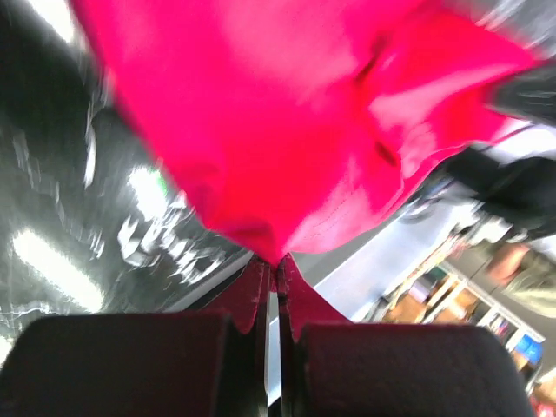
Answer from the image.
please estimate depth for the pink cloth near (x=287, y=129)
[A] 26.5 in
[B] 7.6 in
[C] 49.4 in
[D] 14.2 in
B
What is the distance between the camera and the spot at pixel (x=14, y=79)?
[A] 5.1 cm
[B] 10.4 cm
B
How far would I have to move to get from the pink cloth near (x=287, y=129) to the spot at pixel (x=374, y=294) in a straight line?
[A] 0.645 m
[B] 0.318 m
A
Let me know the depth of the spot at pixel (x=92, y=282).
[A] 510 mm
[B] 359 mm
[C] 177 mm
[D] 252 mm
C
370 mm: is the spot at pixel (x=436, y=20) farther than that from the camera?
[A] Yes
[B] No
B
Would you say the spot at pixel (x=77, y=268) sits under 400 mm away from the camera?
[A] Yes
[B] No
A
